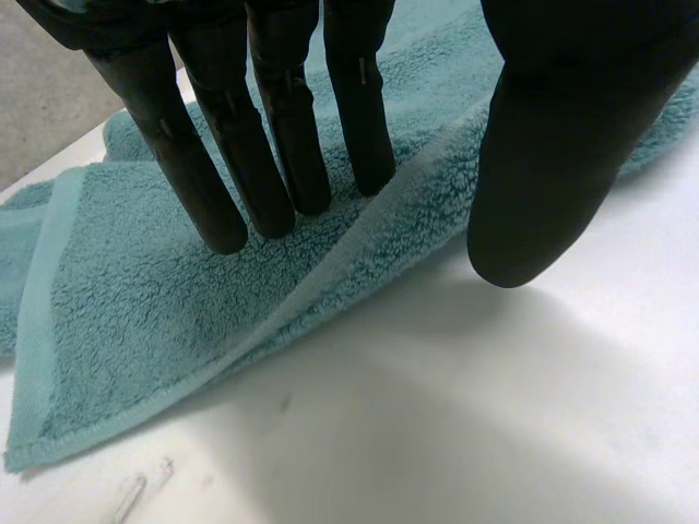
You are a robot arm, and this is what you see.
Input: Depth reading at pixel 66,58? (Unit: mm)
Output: 542
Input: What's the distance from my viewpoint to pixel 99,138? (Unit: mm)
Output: 542
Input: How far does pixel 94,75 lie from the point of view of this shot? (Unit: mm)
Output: 568
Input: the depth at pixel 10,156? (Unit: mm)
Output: 528
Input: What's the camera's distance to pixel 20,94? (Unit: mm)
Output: 520
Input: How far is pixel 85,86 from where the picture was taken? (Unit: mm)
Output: 564
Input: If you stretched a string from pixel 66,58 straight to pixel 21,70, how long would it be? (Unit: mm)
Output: 53
